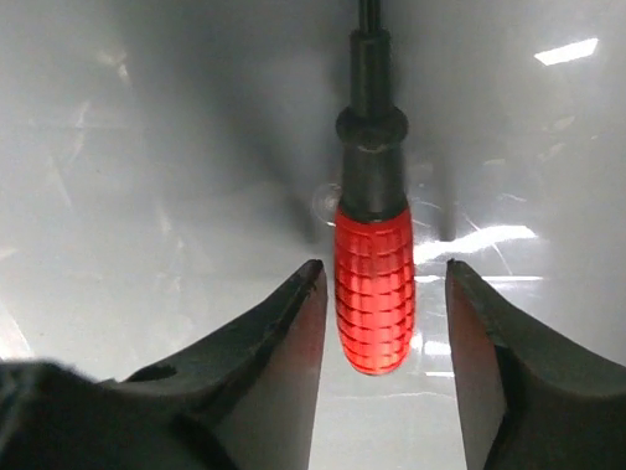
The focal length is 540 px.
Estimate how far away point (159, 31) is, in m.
0.119
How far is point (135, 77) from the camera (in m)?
0.126
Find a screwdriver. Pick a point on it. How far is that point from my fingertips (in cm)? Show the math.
Where the fingertips would meet: pixel (388, 272), depth: about 14.9 cm
Screwdriver: pixel (374, 293), depth: about 14.1 cm
Ahead = object depth - fingertip depth = 14.1 - 14.9 = -0.8 cm
Right of the fingertips: about -0.3 cm
Down from the fingertips: about 0.5 cm
Straight-line distance = sqrt(ahead^2 + right^2 + down^2) = sqrt((-0.8)^2 + (-0.3)^2 + 0.5^2) = 1.0 cm
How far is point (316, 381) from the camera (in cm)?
13.0
